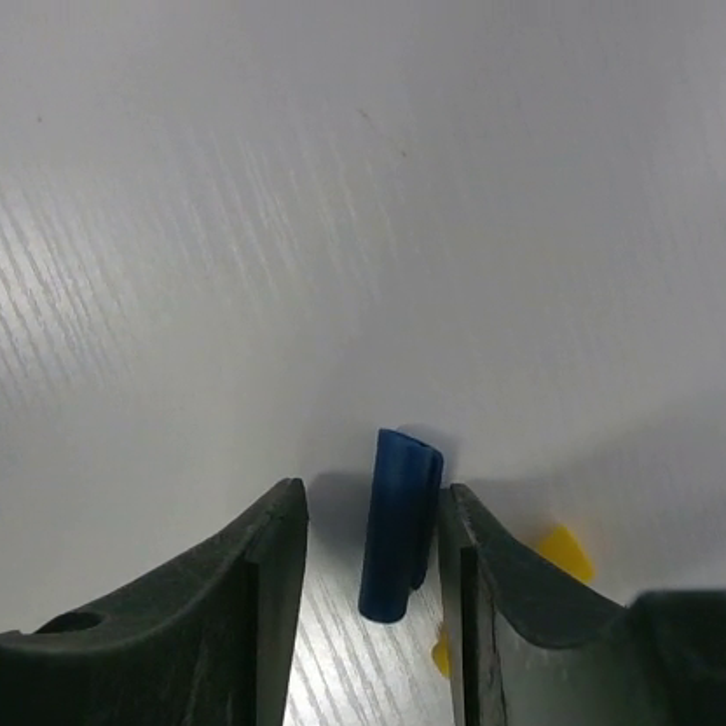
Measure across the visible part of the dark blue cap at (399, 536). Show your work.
Actual size ≈ 4.2 cm
Edge pixels: (389, 624), (412, 439)
Apparent size = √((412 - 389)² + (624 - 439)²) = 186 px
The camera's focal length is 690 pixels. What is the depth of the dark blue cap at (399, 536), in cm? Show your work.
Distance from the camera = focal length × actual size / apparent size = 690 × 4.2 / 186 = 15.6 cm
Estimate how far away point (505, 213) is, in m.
0.14
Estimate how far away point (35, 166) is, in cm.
14.6
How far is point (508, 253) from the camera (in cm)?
14.1
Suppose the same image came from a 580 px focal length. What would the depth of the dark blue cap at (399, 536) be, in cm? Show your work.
Distance from the camera = focal length × actual size / apparent size = 580 × 4.2 / 186 = 13.1 cm
